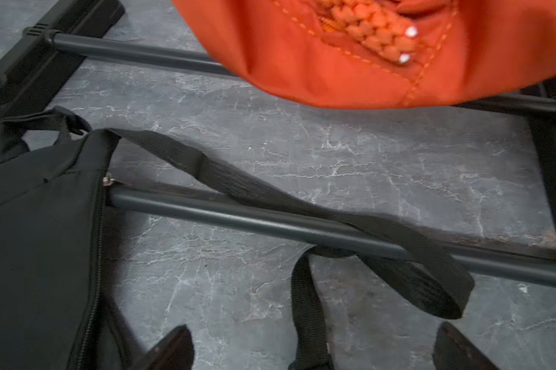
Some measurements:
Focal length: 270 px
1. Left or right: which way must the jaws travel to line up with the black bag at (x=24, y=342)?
Pretty sure it's left.
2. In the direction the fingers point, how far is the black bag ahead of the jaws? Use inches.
About 1.8 inches.
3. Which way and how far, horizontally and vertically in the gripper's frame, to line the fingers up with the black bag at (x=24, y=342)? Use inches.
It's 7.1 inches left and 2.6 inches down.
